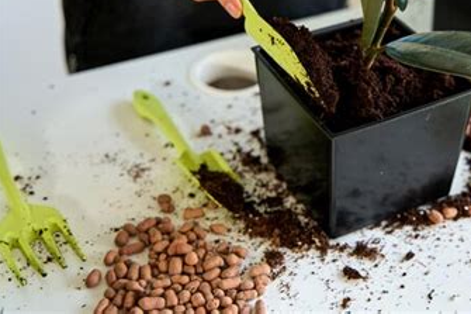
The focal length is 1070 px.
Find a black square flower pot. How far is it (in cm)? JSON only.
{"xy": [360, 152], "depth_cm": 90.1}
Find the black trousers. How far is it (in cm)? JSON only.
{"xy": [166, 9], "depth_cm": 125.6}
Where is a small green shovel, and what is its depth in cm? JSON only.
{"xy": [273, 42], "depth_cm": 87.3}
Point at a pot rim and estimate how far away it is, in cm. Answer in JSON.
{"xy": [362, 127], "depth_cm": 88.1}
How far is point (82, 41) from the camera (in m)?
1.284
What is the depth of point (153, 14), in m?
1.258
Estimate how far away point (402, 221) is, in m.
0.980
